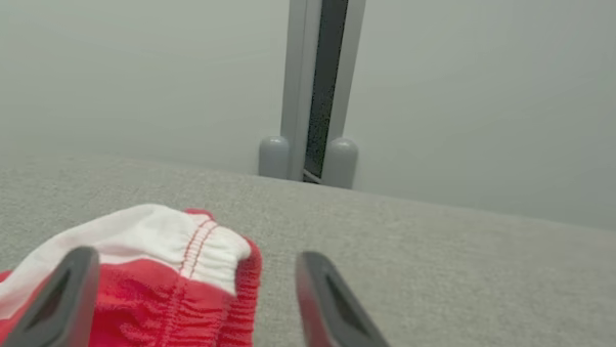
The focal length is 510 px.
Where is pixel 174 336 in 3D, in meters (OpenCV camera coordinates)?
(-0.037, 0.045, 0.130)

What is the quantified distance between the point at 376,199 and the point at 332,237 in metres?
0.081

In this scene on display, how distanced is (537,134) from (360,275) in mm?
492

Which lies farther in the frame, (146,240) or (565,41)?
(565,41)

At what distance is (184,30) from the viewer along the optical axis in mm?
649

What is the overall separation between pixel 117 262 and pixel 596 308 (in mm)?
227

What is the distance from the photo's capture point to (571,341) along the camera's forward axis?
0.755 feet

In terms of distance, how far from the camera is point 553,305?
252mm

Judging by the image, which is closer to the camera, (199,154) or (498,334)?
(498,334)

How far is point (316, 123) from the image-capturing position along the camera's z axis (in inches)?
28.39

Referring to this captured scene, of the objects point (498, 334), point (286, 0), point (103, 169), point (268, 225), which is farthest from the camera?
point (286, 0)

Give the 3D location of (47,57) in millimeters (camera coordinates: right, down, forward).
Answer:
(-362, -166, 682)

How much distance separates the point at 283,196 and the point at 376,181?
410 mm

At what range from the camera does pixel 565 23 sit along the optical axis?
615mm

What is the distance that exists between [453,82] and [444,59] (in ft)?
0.096

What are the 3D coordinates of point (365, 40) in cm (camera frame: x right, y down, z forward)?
(6.1, -15.1, 64.7)

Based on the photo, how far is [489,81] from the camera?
0.651 metres

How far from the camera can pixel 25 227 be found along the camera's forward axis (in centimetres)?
25.5

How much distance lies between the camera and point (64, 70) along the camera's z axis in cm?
68.6

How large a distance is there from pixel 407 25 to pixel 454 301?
0.451 metres

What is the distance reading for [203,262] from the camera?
0.460 ft

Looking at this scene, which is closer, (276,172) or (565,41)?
(565,41)

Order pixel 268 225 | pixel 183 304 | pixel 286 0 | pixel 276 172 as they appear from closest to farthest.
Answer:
pixel 183 304, pixel 268 225, pixel 286 0, pixel 276 172
